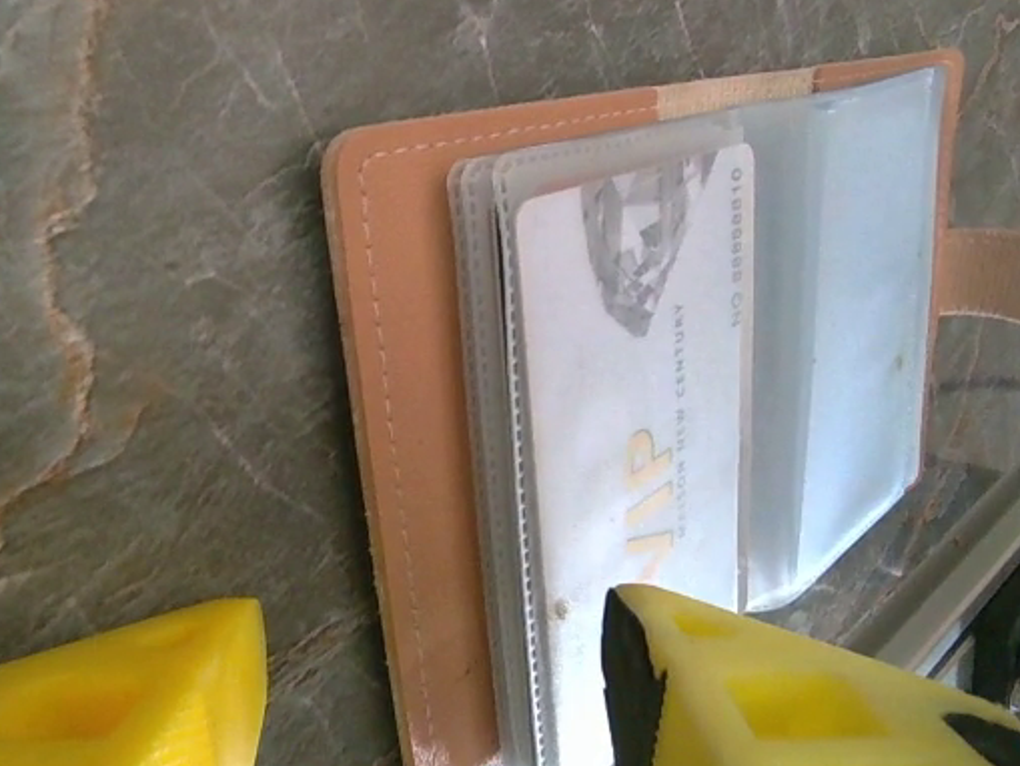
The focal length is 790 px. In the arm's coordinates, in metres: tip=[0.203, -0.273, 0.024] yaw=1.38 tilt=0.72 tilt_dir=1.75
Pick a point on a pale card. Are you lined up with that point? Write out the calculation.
Pale card: at (636, 398)
Where the gripper would land, going straight down: (399, 604)
Error right in the image: about 0.035 m
Error up in the image: about 0.022 m
Image right, in the arm's axes = (cos(yaw), sin(yaw)) = (cos(1.38), sin(1.38)) = (0.190, 0.982)
Image up, in the arm's axes = (-sin(yaw), cos(yaw)) = (-0.982, 0.190)
Move = error right * image right + error up * image up = 0.035 * (0.190, 0.982) + 0.022 * (-0.982, 0.190) = (-0.015, 0.039) m
Target = tip + move = (0.203, -0.273) + (-0.015, 0.039) = (0.188, -0.234) m
Distance to move = sqrt((-0.015)^2 + 0.039^2) = 0.042 m
Lined up (within 0.02 m)? 0.042 >= 0.02, so no
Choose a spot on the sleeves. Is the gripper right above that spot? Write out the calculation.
Sleeves: at (836, 337)
Where the gripper would land, going straight down: (399, 604)
Error right in the image: about 0.095 m
Error up in the image: about 0.021 m
Image right, in the arm's axes = (cos(yaw), sin(yaw)) = (cos(1.38), sin(1.38)) = (0.190, 0.982)
Image up, in the arm's axes = (-sin(yaw), cos(yaw)) = (-0.982, 0.190)
Move = error right * image right + error up * image up = 0.095 * (0.190, 0.982) + 0.021 * (-0.982, 0.190) = (-0.003, 0.097) m
Target = tip + move = (0.203, -0.273) + (-0.003, 0.097) = (0.200, -0.176) m
Distance to move = sqrt((-0.003)^2 + 0.097^2) = 0.097 m
Lined up (within 0.02 m)? 0.097 >= 0.02, so no
